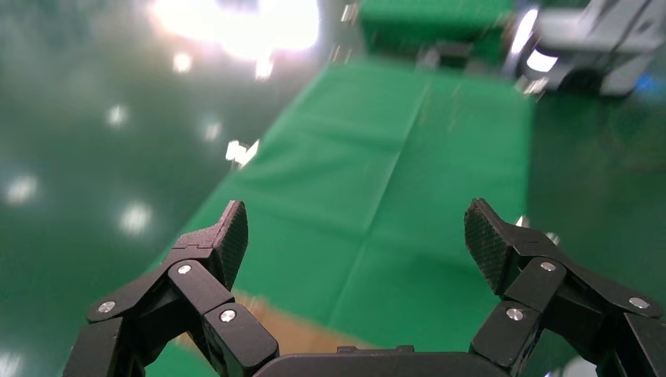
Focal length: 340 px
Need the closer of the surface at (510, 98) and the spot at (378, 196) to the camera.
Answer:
The spot at (378, 196).
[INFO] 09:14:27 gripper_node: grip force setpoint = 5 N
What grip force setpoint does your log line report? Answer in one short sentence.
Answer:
The grip force setpoint is 5 N.
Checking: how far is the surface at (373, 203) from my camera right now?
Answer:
64.1 centimeters.
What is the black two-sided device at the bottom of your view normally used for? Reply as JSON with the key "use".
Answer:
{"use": "gripping and holding objects"}
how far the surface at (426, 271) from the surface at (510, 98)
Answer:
51.6 centimeters.
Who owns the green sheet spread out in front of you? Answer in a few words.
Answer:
I can't tell from the photo.
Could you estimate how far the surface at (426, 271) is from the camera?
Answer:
56.3 centimeters.
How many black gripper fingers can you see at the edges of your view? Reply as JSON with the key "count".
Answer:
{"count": 2}
